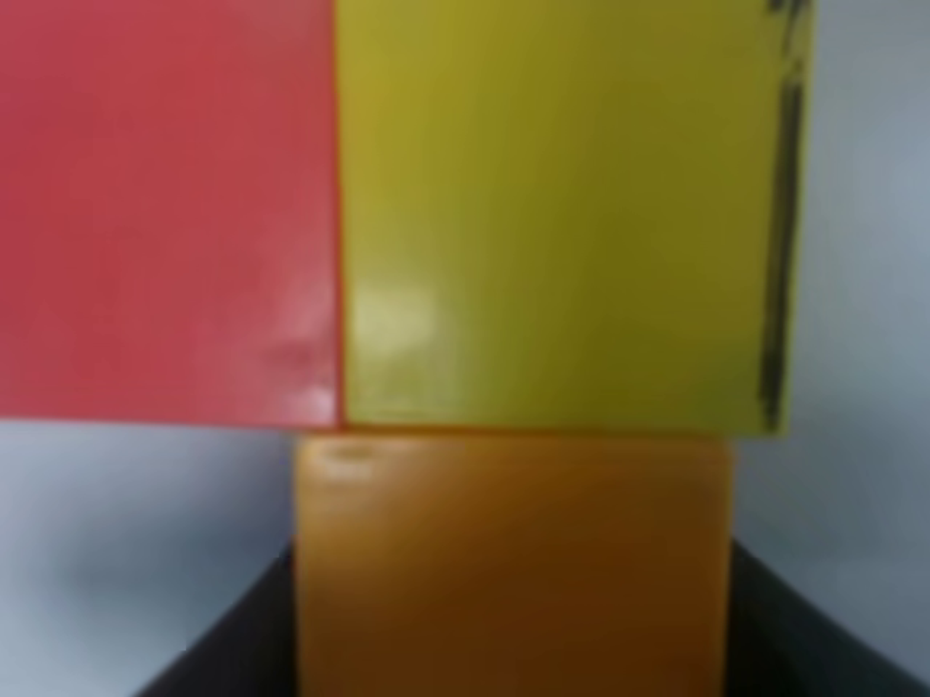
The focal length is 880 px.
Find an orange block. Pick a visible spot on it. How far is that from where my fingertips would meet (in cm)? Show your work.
Where the fingertips would meet: at (486, 569), depth ≈ 12.0 cm
Orange block: at (512, 559), depth ≈ 8.1 cm
Forward = object depth - fingertip depth = 8.1 - 12.0 = -3.9 cm
Right of the fingertips ≈ 0.2 cm
Down from the fingertips ≈ -1.1 cm
Distance = sqrt(forward^2 + right^2 + down^2) = sqrt((-3.9)^2 + 0.2^2 + (-1.1)^2) = 4.1 cm
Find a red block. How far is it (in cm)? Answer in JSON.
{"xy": [169, 202], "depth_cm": 7.1}
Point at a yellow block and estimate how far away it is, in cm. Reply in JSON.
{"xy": [560, 211], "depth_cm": 7.2}
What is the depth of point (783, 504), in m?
0.114
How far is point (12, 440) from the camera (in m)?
0.119
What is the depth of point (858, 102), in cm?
10.6
